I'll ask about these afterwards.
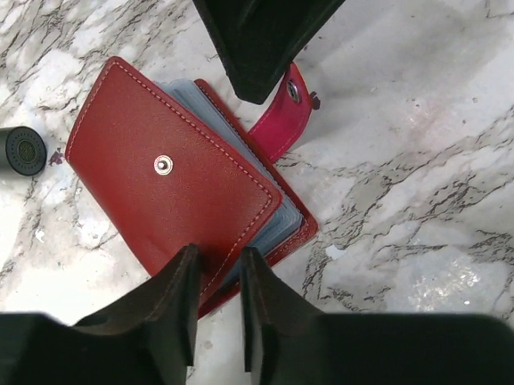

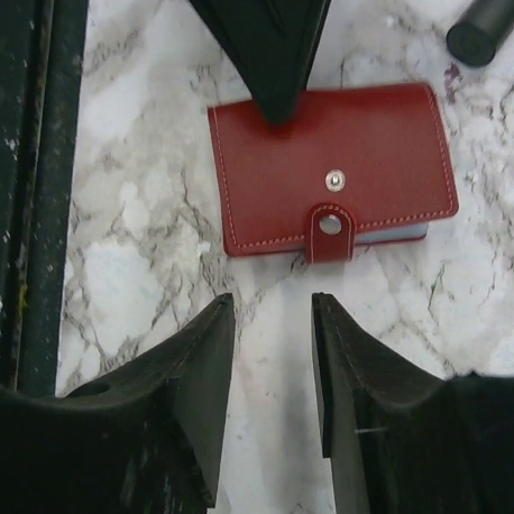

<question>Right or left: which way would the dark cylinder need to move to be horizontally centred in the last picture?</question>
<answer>Left.</answer>
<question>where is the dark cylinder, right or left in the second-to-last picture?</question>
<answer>Left.</answer>
